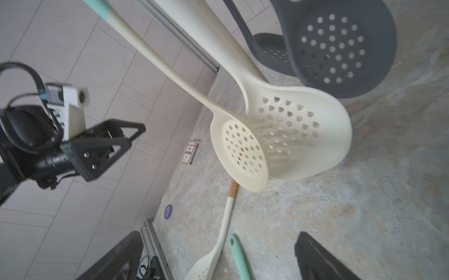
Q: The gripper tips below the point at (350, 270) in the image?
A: no
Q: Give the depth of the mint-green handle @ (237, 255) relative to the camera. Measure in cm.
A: 30.1 cm
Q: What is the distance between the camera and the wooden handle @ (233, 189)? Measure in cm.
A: 36.9 cm
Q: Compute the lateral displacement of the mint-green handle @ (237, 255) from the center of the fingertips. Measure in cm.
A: 3.7 cm right
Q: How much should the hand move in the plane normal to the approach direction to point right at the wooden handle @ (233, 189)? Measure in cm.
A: 3.4 cm right and 15.7 cm down
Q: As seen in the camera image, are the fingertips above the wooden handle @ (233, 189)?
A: no
